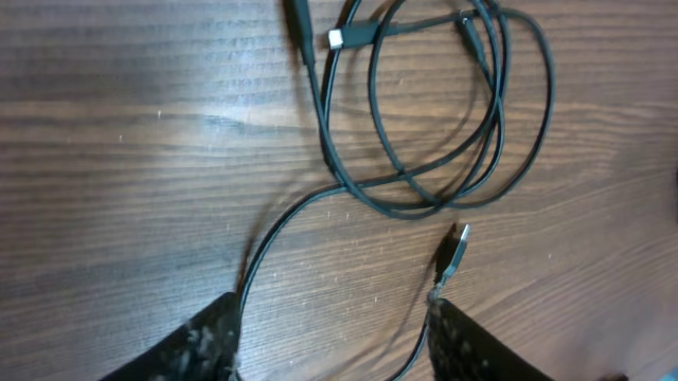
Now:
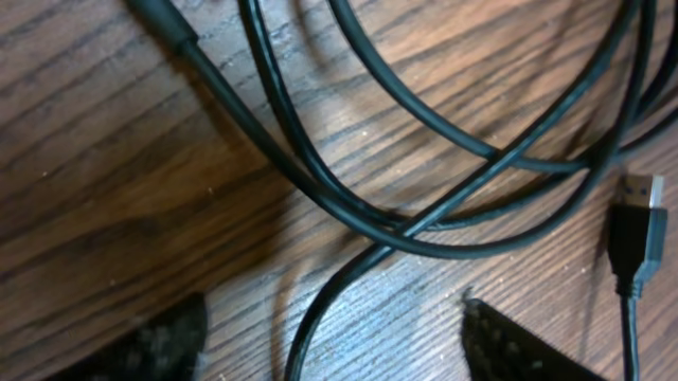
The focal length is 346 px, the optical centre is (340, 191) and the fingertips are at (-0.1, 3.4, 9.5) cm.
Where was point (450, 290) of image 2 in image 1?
[355, 240]
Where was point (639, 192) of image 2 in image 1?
[458, 231]
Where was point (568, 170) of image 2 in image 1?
[431, 201]
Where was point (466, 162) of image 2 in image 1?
[389, 172]
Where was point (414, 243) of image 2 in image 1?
[360, 191]
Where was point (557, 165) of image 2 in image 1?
[428, 195]
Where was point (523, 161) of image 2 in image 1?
[414, 182]
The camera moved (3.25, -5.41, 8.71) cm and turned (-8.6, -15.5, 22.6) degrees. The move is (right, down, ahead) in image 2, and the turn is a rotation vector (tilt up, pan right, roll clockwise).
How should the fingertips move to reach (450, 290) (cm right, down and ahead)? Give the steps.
Same point in image 1: (355, 240)
Lens distortion: small
Corrected for the turn = (355, 240) rotated by (8.6, 15.5, -22.6) degrees = (458, 161)
Disparity in y = 161 - 290 = -129 px
Pixels from centre = 161 - 191 = -30 px
Depth = (focal length × move down - pixels from centre × move ahead) / disparity = (346 × (-5.41) - (-30) × 8.71) / (-129) = (-1871.86 - (-261.3)) / (-129) = -1610.56 / (-129) = 12.5 cm
Right of the camera = (x - centre x) × depth / focal length = (450 - 340) × 12.5 / 346 = 4.0 cm
Down from the camera = (y - centre y) × depth / focal length = (290 - 191) × 12.5 / 346 = 3.6 cm
Offset = (right, down, depth) - fingertips = (4.0, 3.6, 12.5) - (-0.1, 3.4, 9.5) = (4.1, 0.2, 3.0) cm
Would the fingertips close on that exact spot? no
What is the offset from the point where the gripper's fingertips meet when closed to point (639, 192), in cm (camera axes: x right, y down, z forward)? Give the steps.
Same point in image 1: (458, 231)
Lens distortion: small
Corrected for the turn = (458, 231) rotated by (8.6, 15.5, -22.6) degrees = (572, 106)
Disparity in y = 106 - 192 = -86 px
Pixels from centre = 106 - 191 = -85 px
Depth = (focal length × move down - pixels from centre × move ahead) / disparity = (346 × (-5.41) - (-85) × 8.71) / (-86) = (-1871.86 - (-740.35)) / (-86) = -1131.51 / (-86) = 13.2 cm
Right of the camera ≈ 11.6 cm
Down from the camera ≈ 0.0 cm
Offset = (right, down, depth) - fingertips = (11.6, 0.0, 13.2) - (-0.1, 3.4, 9.5) = (11.7, -3.4, 3.7) cm
Would the fingertips close on that exact spot? no
